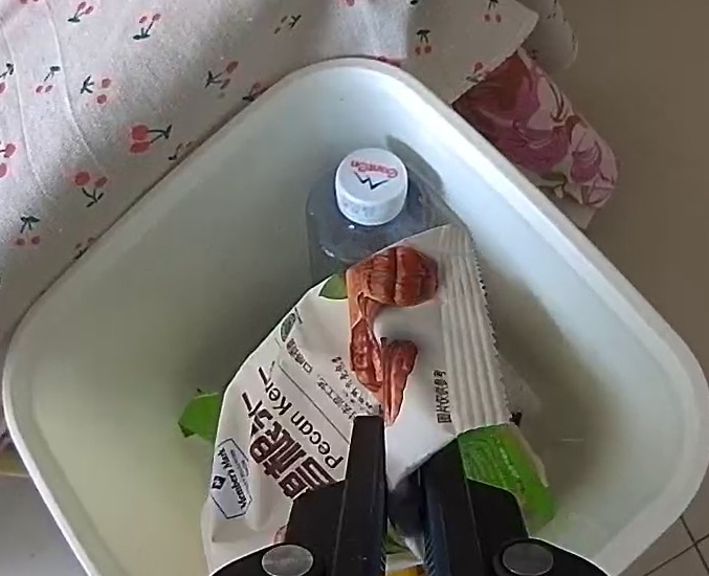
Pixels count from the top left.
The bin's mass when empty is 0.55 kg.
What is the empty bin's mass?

0.55 kg

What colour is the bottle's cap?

The bottle's cap is white.

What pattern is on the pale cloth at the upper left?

Small red cherries with leaves

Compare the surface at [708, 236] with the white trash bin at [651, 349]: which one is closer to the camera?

the white trash bin at [651, 349]

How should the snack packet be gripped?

Gently pinch its edge

